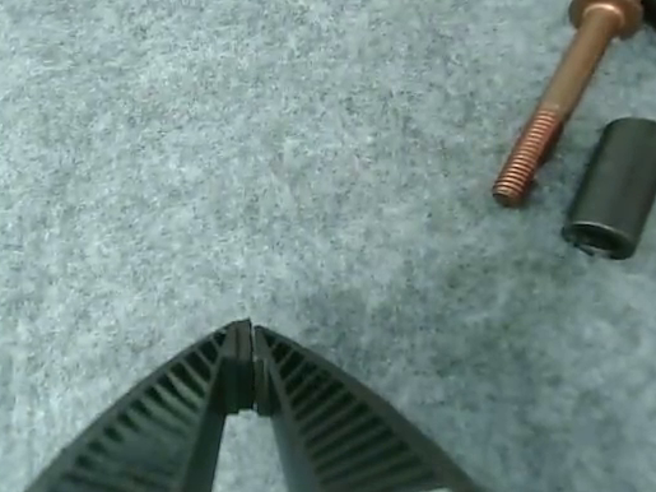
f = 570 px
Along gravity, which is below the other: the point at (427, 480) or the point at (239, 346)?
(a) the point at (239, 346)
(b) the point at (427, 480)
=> a
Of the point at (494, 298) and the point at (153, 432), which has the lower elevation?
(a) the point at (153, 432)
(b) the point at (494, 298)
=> b
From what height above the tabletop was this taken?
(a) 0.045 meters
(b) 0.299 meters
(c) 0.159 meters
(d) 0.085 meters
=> c
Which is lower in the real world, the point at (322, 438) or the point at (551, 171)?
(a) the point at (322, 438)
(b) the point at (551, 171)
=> b
